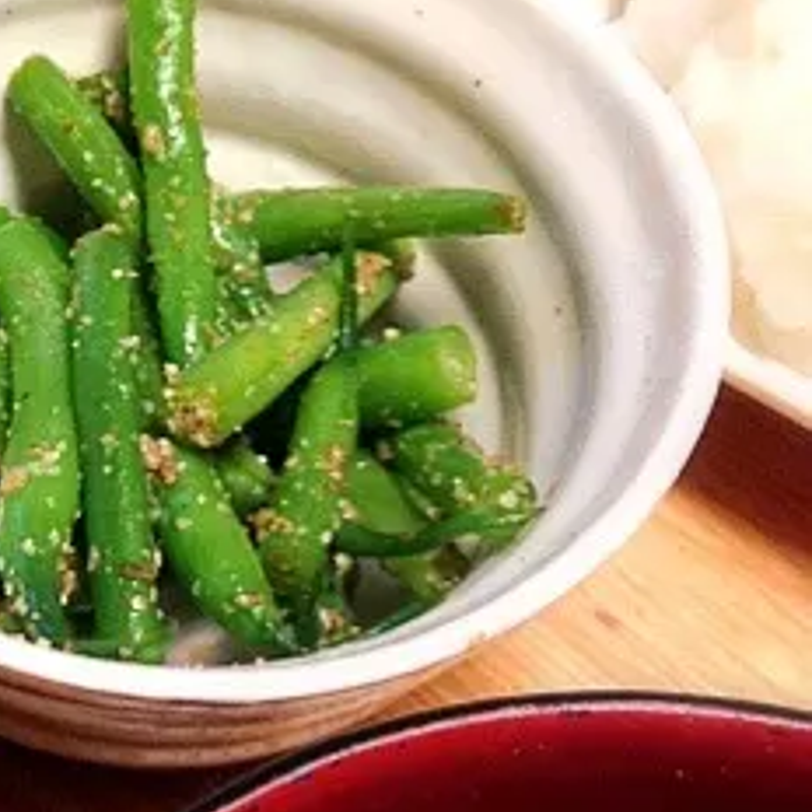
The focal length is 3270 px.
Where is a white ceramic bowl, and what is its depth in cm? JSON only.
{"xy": [281, 106], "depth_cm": 36.3}
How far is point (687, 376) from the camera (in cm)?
31.6
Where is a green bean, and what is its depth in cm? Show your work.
Location: (113, 446)
Edge pixels: (99, 232), (131, 656)
Size in pixels = √((131 - 99)² + (656 - 232)²) = 425 px
True size ≈ 4.3 cm
Distance = focal length · true size / size in pixels = 3270 · 4.3 / 425 = 33.1 cm
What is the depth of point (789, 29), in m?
0.377
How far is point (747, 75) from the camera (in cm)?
37.8
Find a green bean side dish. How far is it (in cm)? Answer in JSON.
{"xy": [176, 379], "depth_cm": 33.7}
